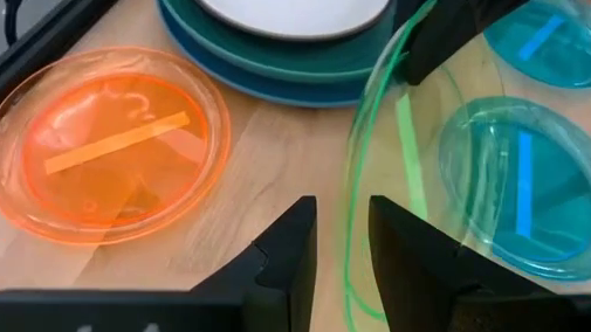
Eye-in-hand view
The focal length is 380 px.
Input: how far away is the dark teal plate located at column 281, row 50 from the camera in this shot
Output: It's roughly 29 centimeters from the lens.
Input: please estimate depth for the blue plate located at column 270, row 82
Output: Approximately 29 centimeters.
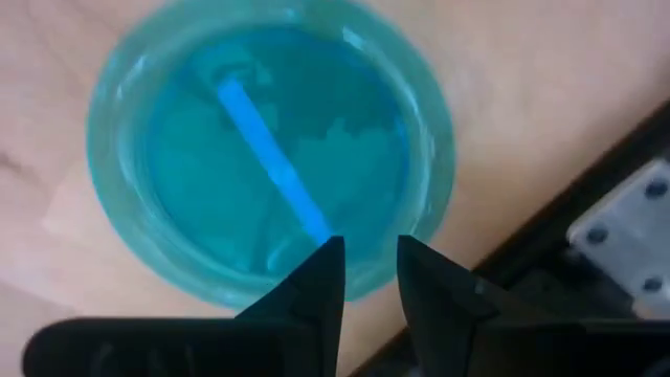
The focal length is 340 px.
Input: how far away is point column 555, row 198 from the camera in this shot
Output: It's roughly 18 centimeters from the lens.
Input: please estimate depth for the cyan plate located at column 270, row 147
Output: Approximately 16 centimeters.
